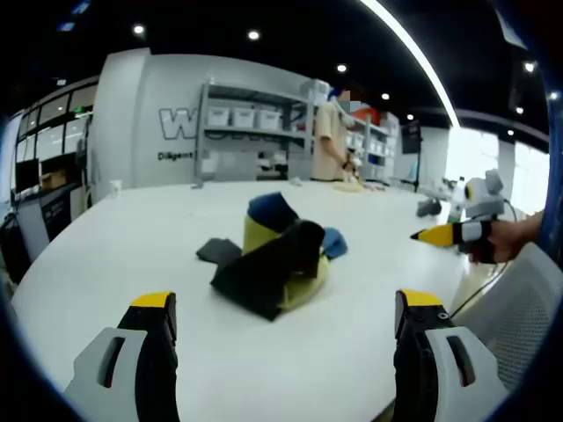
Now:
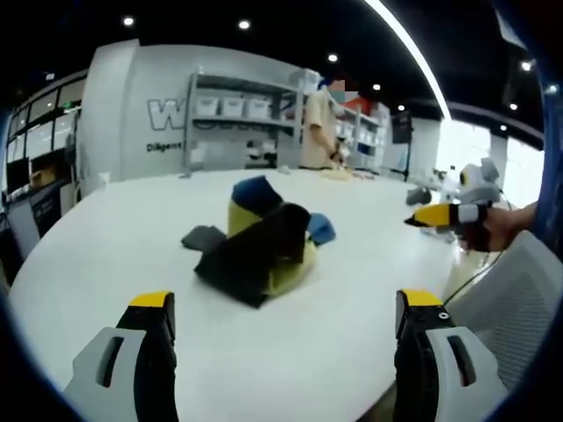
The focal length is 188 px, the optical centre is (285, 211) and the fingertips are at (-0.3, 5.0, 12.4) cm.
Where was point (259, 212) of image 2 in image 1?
[276, 228]
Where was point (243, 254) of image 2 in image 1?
[259, 269]
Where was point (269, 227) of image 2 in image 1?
[285, 243]
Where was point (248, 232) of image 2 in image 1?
[264, 248]
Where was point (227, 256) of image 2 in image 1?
[243, 269]
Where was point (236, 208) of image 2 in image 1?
[252, 224]
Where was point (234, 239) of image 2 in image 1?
[250, 255]
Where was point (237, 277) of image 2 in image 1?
[252, 290]
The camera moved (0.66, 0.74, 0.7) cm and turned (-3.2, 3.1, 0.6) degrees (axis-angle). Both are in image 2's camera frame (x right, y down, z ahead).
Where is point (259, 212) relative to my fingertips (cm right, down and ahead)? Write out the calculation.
Match in image 1: (276, 228)
Lens distortion: small
Without the rotation = (276, 228) rotated by (3.2, -3.1, -0.6) degrees = (266, 218)
Shift in x = 266 - 259 = 7 px, too small to triangulate
Depth ≈ 26.7 cm
Right of the camera = (x - centre x) · depth / focal length = (259 - 285) · 26.7 / 188 = -3.7 cm
Down from the camera = (y - centre y) · depth / focal length = (212 - 211) · 26.7 / 188 = 0.1 cm
From the fingertips = (right, down, depth) - fingertips = (-3.7, 0.1, 26.7) - (-0.3, 5.0, 12.4) = (-3.4, -4.9, 14.3) cm
Between the fingers? no
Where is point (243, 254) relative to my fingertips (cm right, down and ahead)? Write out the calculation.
Match in image 1: (259, 269)
Lens distortion: small
Without the rotation = (259, 269) rotated by (3.2, -3.1, -0.6) degrees = (250, 258)
Shift in x = 250 - 243 = 7 px, too small to triangulate
Depth ≈ 21.0 cm
Right of the camera ≈ -4.9 cm
Down from the camera ≈ 5.1 cm
From the fingertips = (right, down, depth) - fingertips = (-4.9, 5.1, 21.0) - (-0.3, 5.0, 12.4) = (-4.6, 0.1, 8.6) cm
Between the fingers? no
